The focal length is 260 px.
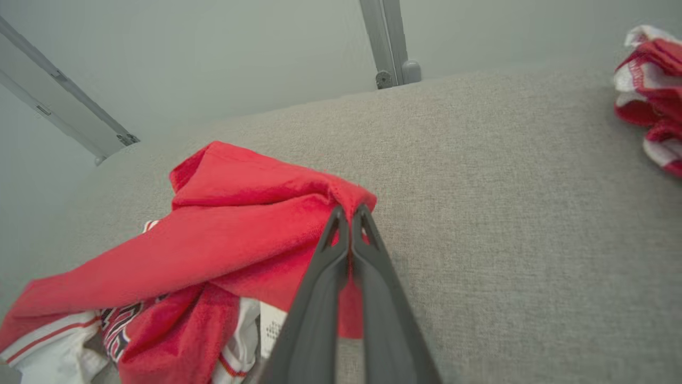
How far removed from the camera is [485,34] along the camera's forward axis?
45.6 cm

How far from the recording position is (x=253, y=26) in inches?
20.78

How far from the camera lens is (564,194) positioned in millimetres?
160

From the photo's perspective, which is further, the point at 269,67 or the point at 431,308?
the point at 269,67

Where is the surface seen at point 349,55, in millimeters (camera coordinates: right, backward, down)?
(21, -547, -283)

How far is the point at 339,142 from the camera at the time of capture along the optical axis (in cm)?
26.6

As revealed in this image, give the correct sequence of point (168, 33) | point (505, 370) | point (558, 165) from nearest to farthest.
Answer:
1. point (505, 370)
2. point (558, 165)
3. point (168, 33)

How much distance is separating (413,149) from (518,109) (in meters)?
0.09

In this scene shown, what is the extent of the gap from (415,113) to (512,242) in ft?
0.50

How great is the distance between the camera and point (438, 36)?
0.48 meters

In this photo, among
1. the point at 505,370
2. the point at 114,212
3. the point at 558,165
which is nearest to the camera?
the point at 505,370

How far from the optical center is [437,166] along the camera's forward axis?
0.20m

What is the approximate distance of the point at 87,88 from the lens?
77.0 centimetres

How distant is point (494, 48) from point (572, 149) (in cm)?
39.6

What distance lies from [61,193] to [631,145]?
119.3 cm

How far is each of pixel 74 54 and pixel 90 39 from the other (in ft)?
0.34

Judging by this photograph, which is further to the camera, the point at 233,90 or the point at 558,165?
the point at 233,90

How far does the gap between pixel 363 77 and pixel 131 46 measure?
1.863 ft

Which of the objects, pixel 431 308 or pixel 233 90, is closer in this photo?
pixel 431 308

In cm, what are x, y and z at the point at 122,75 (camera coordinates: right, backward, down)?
(-60.0, -70.0, -31.8)

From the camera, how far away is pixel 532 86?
229 mm

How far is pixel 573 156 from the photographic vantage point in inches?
6.85

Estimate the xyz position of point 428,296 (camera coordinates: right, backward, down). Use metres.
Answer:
(0.051, -0.151, 0.062)
